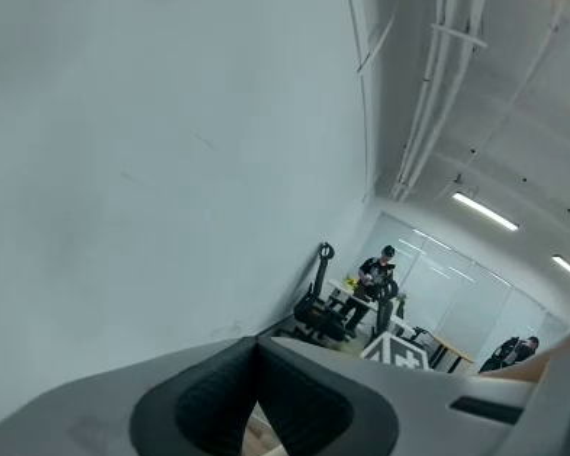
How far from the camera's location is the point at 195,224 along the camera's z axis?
638mm

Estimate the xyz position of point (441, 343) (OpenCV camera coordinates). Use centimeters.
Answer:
(249.3, 176.3, 288.6)

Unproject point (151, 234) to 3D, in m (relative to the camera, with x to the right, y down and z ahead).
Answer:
(-0.351, 0.017, 0.513)

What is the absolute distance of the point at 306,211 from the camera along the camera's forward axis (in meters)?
1.43

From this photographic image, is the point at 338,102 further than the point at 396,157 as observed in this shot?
No

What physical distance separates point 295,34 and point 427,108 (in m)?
1.78

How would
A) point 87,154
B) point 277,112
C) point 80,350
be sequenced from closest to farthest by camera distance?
1. point 87,154
2. point 80,350
3. point 277,112

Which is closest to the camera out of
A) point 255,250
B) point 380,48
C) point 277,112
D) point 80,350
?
point 80,350

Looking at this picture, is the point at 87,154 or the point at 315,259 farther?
the point at 315,259

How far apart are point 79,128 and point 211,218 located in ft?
1.52

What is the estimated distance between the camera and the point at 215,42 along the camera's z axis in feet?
1.33

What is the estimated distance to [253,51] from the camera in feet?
1.66

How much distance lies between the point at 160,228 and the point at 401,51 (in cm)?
260.1

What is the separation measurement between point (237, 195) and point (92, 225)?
47.6 centimetres

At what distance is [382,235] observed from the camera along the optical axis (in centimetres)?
429.1

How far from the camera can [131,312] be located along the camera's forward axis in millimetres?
546

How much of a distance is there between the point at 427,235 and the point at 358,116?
3509 mm

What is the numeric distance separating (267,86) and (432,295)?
4618mm

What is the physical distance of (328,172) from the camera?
1.44 metres

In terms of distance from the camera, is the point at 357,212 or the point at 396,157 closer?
the point at 357,212

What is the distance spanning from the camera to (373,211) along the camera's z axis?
4.38 metres

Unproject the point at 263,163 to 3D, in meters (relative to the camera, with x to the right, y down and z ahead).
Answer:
(-0.078, -0.242, 0.797)

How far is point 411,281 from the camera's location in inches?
156.17
